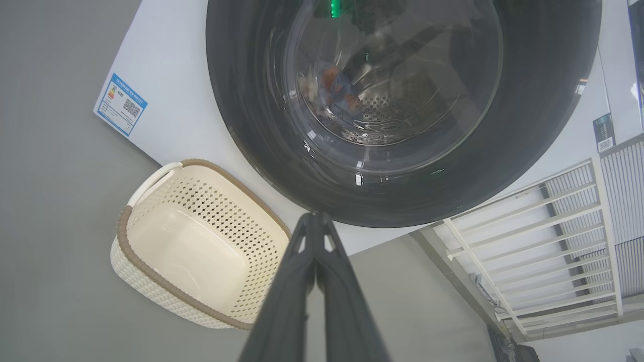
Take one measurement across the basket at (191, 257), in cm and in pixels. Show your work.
Physical size: about 23.5 cm
Edge pixels: (166, 309), (232, 177)
Size in the image = sqrt((232 - 166)^2 + (309 - 177)^2) = 148 px
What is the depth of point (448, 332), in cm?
120.7
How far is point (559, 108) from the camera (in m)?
0.275
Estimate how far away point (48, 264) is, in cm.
31.7
